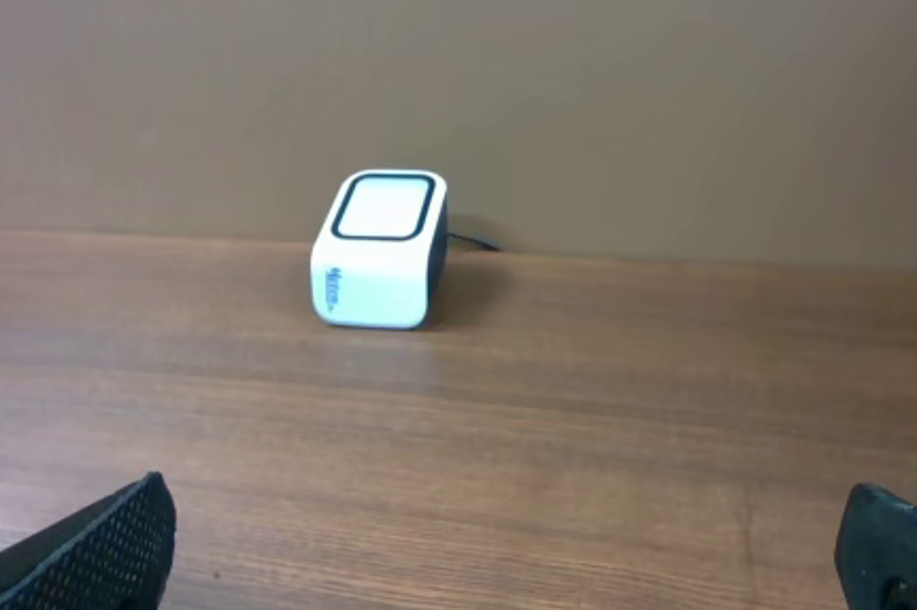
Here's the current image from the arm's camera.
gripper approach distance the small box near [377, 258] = 39.2 centimeters
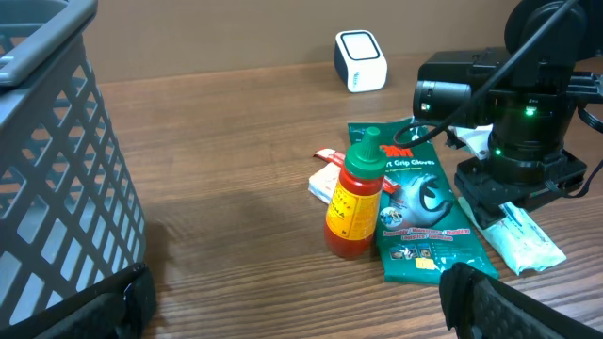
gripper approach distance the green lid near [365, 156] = 19.3 centimeters
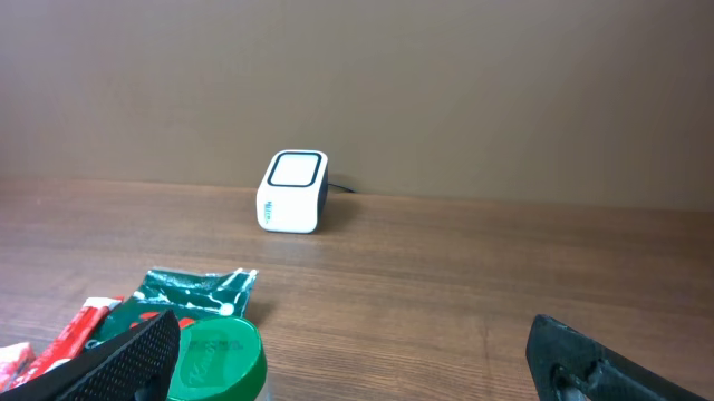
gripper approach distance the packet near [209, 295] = 21.8 centimeters
